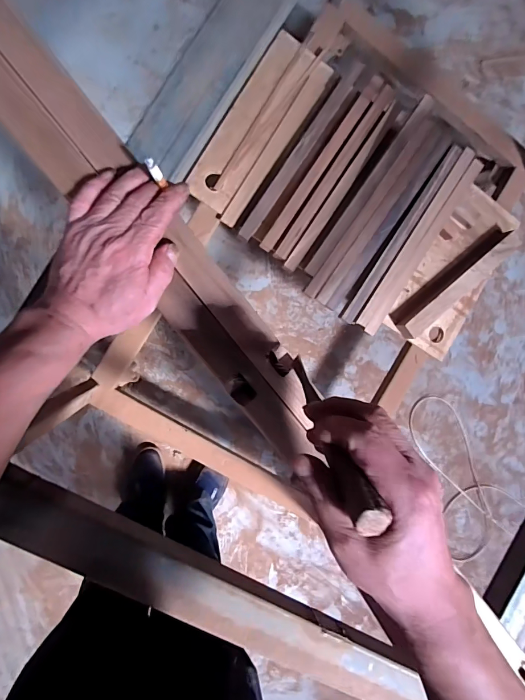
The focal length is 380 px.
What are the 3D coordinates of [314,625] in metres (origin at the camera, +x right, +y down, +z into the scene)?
(0.059, 0.314, 0.433)

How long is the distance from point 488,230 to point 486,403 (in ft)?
1.887

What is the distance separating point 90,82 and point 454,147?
1.037 meters

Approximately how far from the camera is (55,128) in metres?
0.325

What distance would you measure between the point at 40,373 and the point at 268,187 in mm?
761

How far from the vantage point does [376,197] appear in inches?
34.95

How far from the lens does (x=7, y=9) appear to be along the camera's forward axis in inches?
12.31

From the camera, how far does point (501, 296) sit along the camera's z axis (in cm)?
123.1

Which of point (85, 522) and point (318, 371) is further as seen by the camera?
point (318, 371)

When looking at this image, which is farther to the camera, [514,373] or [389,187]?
[514,373]

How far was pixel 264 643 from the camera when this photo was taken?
418 millimetres

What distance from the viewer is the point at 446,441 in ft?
4.070

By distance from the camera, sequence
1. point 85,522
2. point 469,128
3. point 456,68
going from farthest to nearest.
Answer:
point 456,68 > point 469,128 > point 85,522

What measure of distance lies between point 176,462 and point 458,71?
56.43 inches

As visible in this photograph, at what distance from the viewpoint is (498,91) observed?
1.171 metres

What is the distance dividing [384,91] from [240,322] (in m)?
0.861

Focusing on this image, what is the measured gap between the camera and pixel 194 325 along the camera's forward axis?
1.162 ft

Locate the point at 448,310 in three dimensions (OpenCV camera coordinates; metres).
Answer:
(0.487, -0.104, 0.996)

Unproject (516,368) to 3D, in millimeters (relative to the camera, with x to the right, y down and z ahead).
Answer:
(845, 62, 1267)

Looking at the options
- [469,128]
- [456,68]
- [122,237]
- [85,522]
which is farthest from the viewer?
[456,68]

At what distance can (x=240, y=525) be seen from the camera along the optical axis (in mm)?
1139

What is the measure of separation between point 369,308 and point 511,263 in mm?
635

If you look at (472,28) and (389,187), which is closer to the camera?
(389,187)
